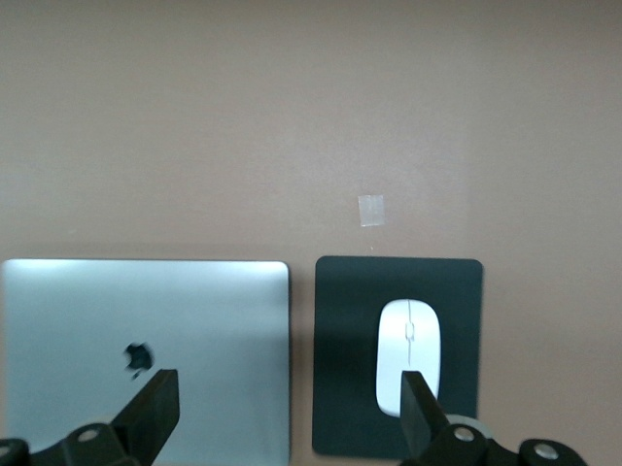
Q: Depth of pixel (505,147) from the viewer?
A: Somewhere near 36.0 cm.
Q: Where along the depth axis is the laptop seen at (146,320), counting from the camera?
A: The camera is 38.1 cm from the laptop seen at (146,320).
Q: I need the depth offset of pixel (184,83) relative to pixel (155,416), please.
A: That's about 25.2 cm.
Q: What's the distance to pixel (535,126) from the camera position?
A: Somewhere near 35.8 cm.
